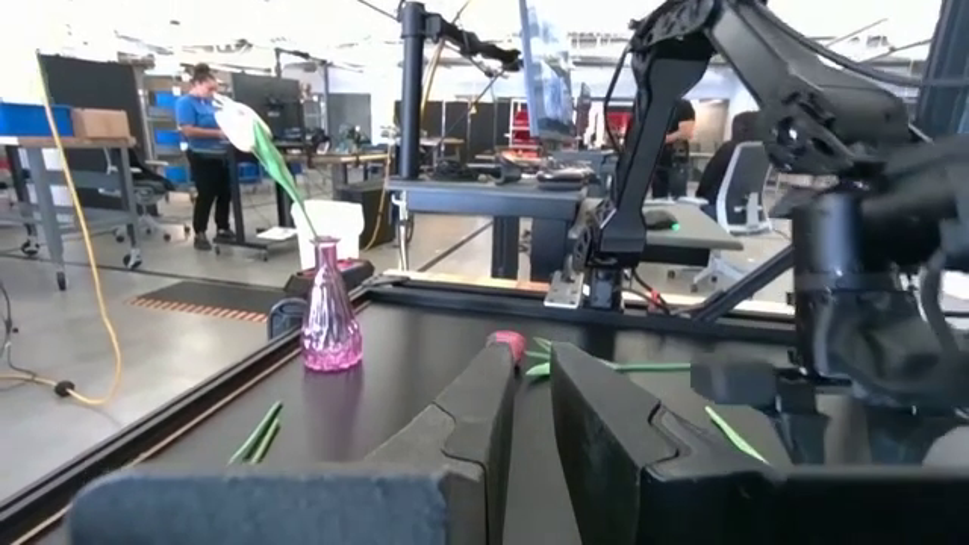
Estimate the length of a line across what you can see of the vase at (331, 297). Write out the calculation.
Physical size ≈ 14.7 cm
Edge pixels: (331, 238), (331, 371)
Size in pixels = 371 − 238 = 133 px
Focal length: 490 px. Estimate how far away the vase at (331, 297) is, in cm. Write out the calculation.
Distance from the camera = focal length × physical size / size in pixels = 490 × 14.7 / 133 = 54.2 cm
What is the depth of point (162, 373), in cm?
222.4
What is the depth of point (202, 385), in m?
0.472
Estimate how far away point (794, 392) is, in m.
0.300
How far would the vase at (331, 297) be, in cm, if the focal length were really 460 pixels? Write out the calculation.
Distance from the camera = focal length × physical size / size in pixels = 460 × 14.7 / 133 = 50.8 cm
